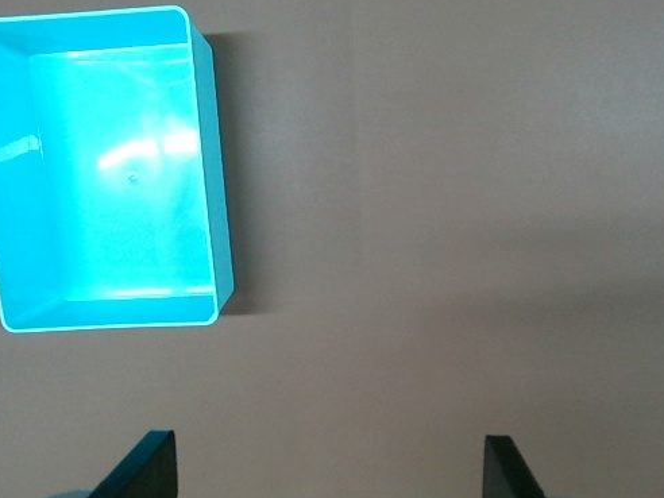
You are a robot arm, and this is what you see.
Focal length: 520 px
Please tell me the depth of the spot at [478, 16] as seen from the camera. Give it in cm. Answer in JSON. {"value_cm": 59.5}
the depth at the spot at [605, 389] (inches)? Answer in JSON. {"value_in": 25.2}
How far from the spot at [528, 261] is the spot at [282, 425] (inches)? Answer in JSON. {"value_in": 14.9}
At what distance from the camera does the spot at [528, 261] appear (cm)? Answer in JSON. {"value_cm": 62.7}
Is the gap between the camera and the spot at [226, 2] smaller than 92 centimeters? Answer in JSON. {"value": true}
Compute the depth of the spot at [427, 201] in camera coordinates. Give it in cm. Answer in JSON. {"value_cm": 62.9}
